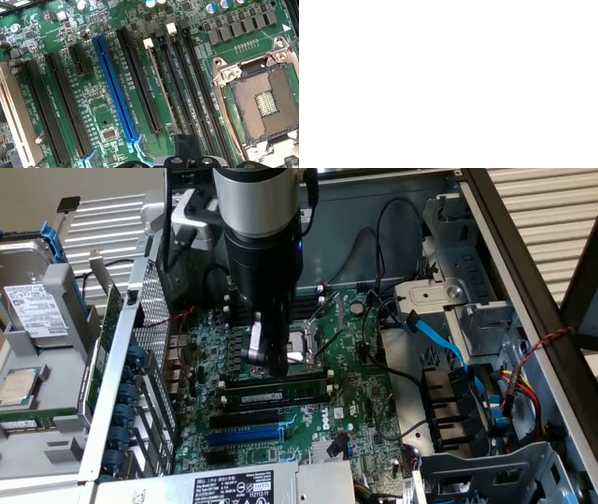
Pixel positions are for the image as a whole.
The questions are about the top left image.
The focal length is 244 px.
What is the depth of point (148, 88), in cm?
20.4
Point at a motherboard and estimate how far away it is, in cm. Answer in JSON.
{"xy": [124, 6], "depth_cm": 20.5}
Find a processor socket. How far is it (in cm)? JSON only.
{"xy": [266, 104], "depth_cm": 20.8}
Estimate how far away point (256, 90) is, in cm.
20.6
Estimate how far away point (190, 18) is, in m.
0.21
